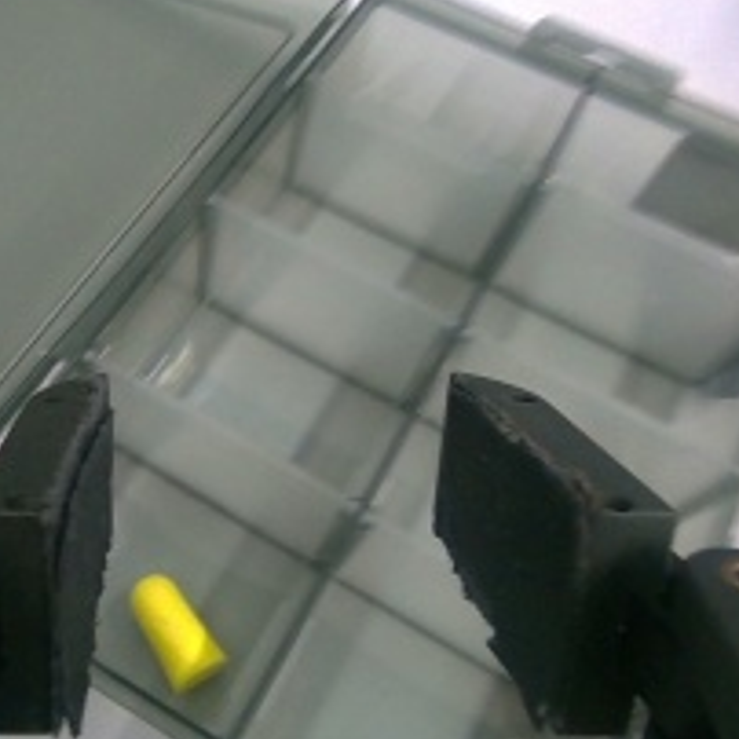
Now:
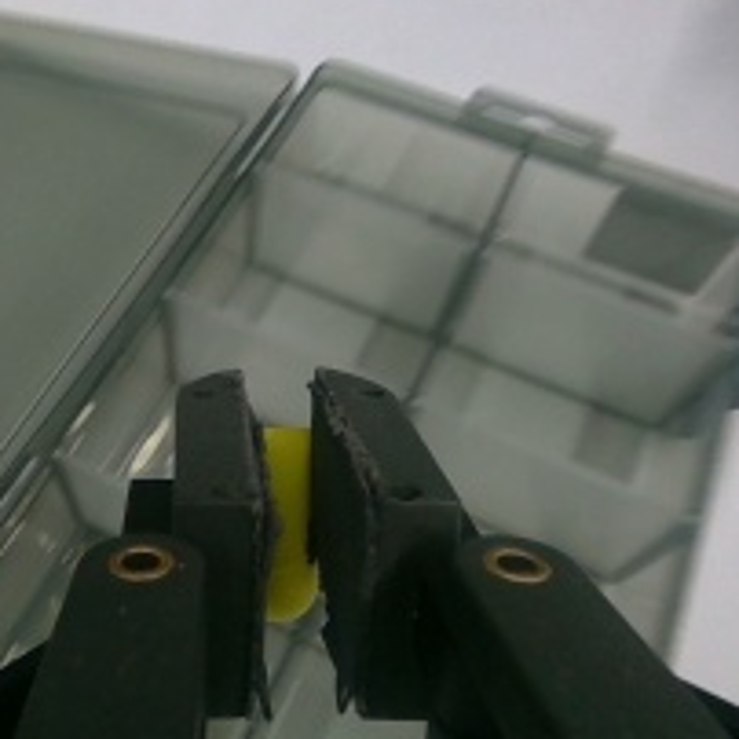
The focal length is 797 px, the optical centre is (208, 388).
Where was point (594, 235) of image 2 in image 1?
[651, 181]
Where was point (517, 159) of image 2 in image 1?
[581, 94]
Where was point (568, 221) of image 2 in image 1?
[626, 164]
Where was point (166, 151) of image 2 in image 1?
[207, 60]
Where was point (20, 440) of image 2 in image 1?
[44, 342]
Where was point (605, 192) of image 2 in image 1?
[668, 135]
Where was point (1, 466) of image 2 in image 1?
[25, 366]
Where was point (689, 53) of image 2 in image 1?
out of view
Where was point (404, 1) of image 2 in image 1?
out of view
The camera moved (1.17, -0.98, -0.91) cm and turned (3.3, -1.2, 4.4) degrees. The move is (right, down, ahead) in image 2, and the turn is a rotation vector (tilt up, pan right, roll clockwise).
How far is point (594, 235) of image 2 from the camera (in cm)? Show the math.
Match in image 1: (651, 181)
Lens distortion: small
With the camera's turn undone = (651, 181) rotated by (-3.3, 1.2, -4.4) degrees = (651, 193)
Disparity in x = 651 - 594 = 57 px
Pixels from centre = 651 - 208 = 443 px
Depth = (focal length * move right - pixels from centre * move ahead) / disparity = (797 * 1.17 - 443 * (-0.91)) / 57 = (932.49 - (-403.13)) / 57 = 1335.62 / 57 = 23.4 cm
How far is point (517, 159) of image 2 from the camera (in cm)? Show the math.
Match in image 1: (581, 94)
Lens distortion: small
With the camera's turn undone = (581, 94) rotated by (-3.3, 1.2, -4.4) degrees = (572, 115)
Disparity in x = 572 - 517 = 55 px
Pixels from centre = 572 - 208 = 364 px
Depth = (focal length * move right - pixels from centre * move ahead) / disparity = (797 * 1.17 - 364 * (-0.91)) / 55 = (932.49 - (-331.24)) / 55 = 1263.73 / 55 = 23.0 cm
